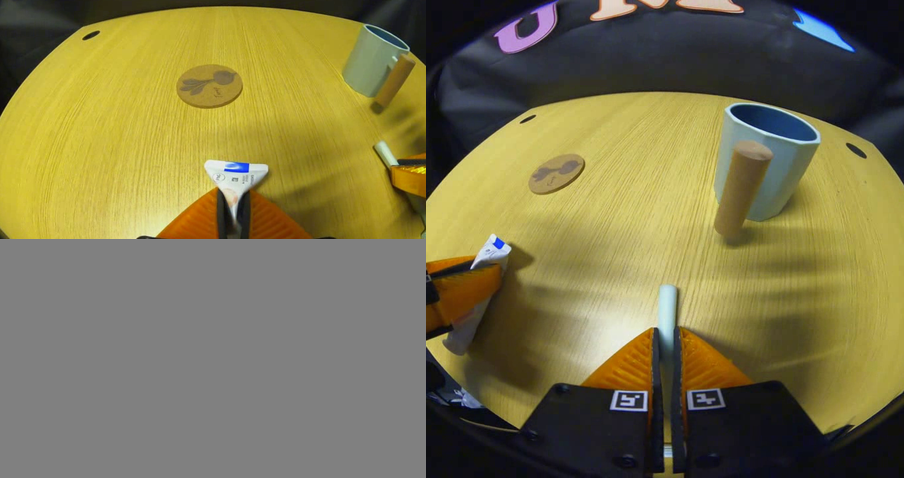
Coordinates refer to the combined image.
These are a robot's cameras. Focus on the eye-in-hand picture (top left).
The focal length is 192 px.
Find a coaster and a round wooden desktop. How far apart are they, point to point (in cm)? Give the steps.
Coaster: at (209, 85), depth ≈ 24.3 cm
Round wooden desktop: at (105, 148), depth ≈ 17.6 cm
Difference in the image plane ≈ 14.0 cm
Depth difference = 24.3 − 17.6 = 6.7 cm
Distance = √(difference in the image plane² + depth difference²) = √(14.0² + 6.7²) = 15.5 cm
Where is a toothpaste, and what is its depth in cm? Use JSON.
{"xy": [235, 180], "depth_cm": 13.8}
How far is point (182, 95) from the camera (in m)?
0.23
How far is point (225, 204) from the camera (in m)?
0.12
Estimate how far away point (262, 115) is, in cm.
21.7
